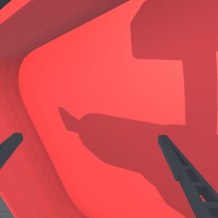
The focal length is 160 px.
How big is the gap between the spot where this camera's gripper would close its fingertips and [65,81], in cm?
6.3

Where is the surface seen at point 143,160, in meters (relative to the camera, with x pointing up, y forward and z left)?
(-0.045, 0.144, -0.030)

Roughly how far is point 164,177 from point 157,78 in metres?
0.085

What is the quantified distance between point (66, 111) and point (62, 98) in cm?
1.3

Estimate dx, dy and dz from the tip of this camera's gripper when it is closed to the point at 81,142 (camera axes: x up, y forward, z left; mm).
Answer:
(-16, 59, 16)

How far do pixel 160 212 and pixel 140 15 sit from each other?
0.561ft

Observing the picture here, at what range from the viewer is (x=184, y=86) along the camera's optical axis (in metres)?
0.107

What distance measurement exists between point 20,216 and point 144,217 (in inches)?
4.98

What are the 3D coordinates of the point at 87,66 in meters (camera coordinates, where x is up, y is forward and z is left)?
(0.033, 0.131, 0.018)

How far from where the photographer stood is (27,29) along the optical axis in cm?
8.8

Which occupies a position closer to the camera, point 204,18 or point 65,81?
point 204,18

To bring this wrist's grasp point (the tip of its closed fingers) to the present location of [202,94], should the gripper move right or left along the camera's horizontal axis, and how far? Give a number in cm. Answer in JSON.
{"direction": "right", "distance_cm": 7.1}

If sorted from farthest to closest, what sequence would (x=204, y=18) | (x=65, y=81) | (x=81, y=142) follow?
(x=81, y=142) → (x=65, y=81) → (x=204, y=18)

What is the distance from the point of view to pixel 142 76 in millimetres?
116

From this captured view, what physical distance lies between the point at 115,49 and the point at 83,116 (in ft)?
0.221

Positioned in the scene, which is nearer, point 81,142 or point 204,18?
point 204,18

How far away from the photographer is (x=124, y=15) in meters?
0.105

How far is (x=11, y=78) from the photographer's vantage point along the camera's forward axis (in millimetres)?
161

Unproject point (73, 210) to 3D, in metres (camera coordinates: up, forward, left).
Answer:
(-0.135, 0.218, 0.047)

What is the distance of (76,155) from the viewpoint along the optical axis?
0.180m

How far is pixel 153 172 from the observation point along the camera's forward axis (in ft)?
0.475

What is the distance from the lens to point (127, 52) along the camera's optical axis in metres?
0.113

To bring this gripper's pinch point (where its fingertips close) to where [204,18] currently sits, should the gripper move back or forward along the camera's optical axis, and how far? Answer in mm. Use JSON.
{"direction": "back", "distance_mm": 19}

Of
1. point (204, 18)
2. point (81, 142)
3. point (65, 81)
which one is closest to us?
point (204, 18)

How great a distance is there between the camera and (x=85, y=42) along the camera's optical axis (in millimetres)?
123

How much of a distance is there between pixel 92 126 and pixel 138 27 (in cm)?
9.0

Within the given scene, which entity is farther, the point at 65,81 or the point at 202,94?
the point at 65,81
